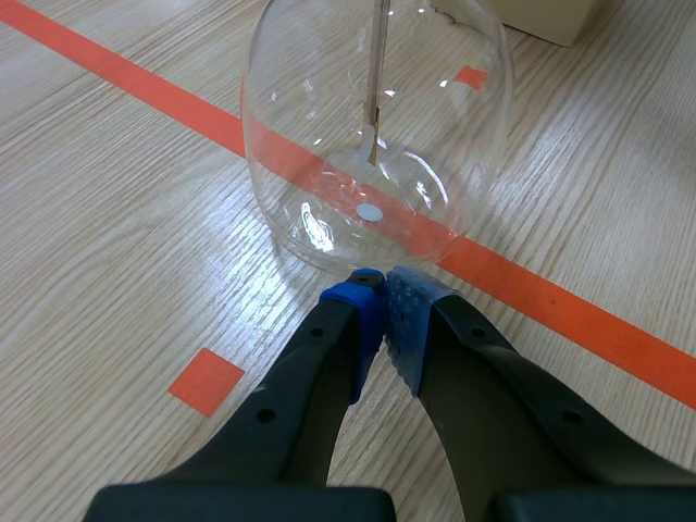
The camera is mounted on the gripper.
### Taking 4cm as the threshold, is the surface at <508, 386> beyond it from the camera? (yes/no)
Yes

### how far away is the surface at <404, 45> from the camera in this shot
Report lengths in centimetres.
25.6cm

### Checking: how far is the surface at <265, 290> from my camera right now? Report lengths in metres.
0.173m

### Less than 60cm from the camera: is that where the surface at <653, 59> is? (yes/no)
Yes

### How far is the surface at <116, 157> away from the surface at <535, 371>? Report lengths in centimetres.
21.3cm

